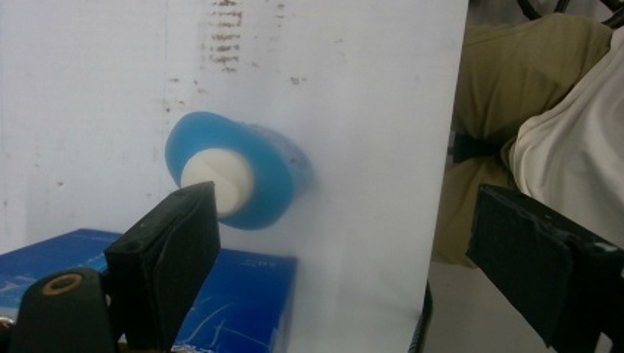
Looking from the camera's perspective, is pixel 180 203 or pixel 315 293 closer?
pixel 180 203

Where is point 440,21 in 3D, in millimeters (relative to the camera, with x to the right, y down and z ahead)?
(128, -155, 316)

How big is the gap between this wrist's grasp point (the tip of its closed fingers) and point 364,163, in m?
0.23

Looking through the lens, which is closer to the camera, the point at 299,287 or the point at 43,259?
the point at 43,259

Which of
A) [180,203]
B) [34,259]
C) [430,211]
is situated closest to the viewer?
[180,203]

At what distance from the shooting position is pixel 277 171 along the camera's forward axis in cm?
17.4

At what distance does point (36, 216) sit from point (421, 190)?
426 millimetres

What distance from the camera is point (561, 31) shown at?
402 millimetres

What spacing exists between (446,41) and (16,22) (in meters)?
0.45

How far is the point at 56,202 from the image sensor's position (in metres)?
0.35

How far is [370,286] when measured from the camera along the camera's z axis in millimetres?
344

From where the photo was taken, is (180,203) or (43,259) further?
(43,259)

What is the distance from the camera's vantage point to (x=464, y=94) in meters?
0.45

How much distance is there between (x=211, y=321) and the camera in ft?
0.69

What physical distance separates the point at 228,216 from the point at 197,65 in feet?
0.78

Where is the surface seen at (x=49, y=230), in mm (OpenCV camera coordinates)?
(-296, 60, 357)

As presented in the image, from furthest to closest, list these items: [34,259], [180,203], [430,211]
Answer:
[430,211]
[34,259]
[180,203]

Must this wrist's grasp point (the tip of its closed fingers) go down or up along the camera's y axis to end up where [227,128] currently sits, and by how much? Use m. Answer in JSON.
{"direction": "up", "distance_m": 0.034}

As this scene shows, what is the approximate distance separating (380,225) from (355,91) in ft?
0.47

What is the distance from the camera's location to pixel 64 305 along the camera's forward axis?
0.177 ft

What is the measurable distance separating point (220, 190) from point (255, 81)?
0.22 metres

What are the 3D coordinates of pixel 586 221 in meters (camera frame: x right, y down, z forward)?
(0.294, 0.048, 0.340)

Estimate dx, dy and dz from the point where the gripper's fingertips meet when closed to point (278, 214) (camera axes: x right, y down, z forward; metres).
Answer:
(-0.029, 0.014, 0.069)

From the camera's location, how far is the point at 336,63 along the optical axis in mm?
325

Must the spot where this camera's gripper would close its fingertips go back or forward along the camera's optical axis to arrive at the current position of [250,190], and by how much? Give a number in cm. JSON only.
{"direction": "forward", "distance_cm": 3.8}

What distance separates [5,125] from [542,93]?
0.64 metres

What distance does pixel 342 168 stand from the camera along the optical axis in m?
0.33
